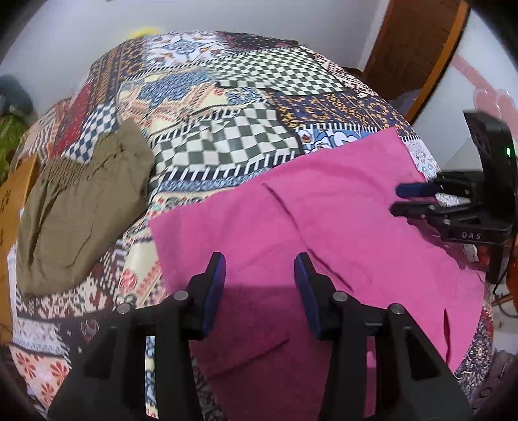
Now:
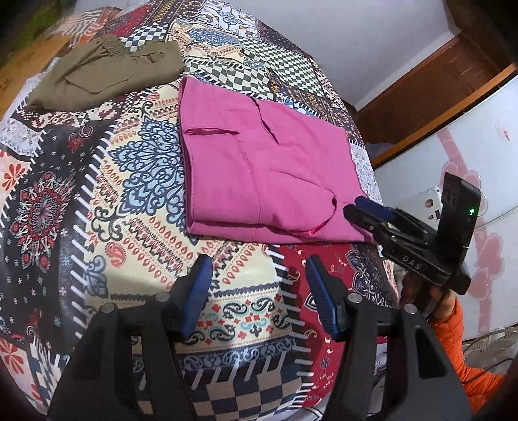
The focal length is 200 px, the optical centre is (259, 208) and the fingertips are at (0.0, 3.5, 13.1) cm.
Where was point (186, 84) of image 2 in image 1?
[159, 235]
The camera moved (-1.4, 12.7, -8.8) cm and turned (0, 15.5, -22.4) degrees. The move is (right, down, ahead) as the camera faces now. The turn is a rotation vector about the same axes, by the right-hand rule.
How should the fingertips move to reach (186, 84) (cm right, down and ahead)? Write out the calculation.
In image 1: (159, 235)
Lens distortion: noticeable, but triangulation still works here
Without the rotation = (159, 235) rotated by (0, -15.5, 22.4) degrees = (76, 180)
Parallax in x = 76 - 186 = -110 px
Pixels from centre = 76 - 259 = -183 px
Depth = (focal length × move right - pixels from centre × move ahead) / parallax = (200 × (-1.4) - (-183) × (-8.8)) / (-110) = (-280 - 1610.4) / (-110) = -1890.4 / (-110) = 17.2 cm
Right of the camera ≈ -7.8 cm
Down from the camera ≈ -13.2 cm
From the fingertips = (right, down, depth) - fingertips = (-7.8, -13.2, 17.2) - (0.0, 3.5, 13.1) = (-7.8, -16.7, 4.1) cm
Would the fingertips close on that exact spot? no
